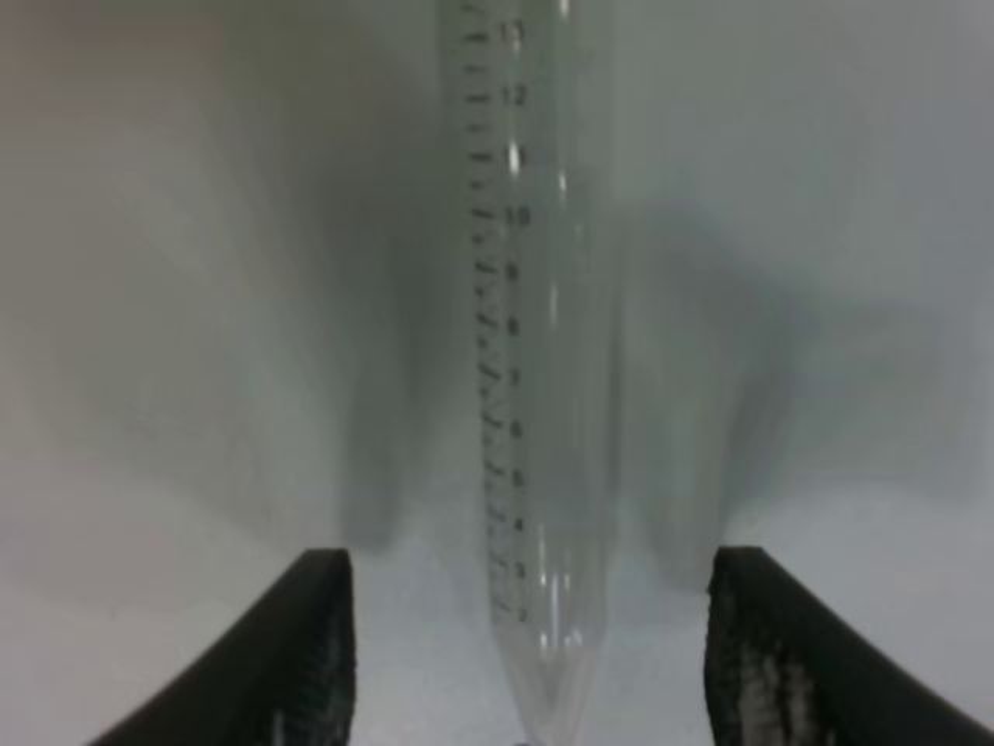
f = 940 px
gripper lateral delta to the test tube at x=536, y=311: 3 mm right
remaining fingertip advance to the test tube at x=536, y=311: 22 mm
Up/down (gripper camera) from the gripper axis to the test tube at x=536, y=311: up
